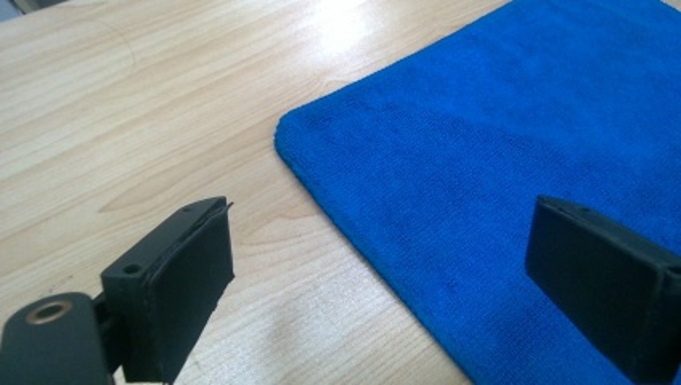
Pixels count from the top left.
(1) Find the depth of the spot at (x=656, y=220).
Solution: It's about 17.0cm away.
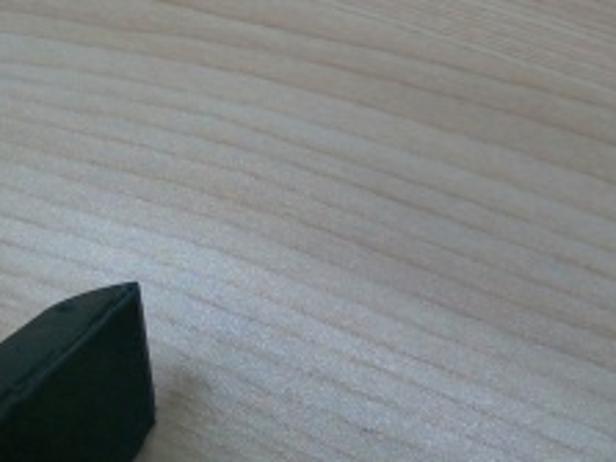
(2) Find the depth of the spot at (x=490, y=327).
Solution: It's about 10.0cm away.
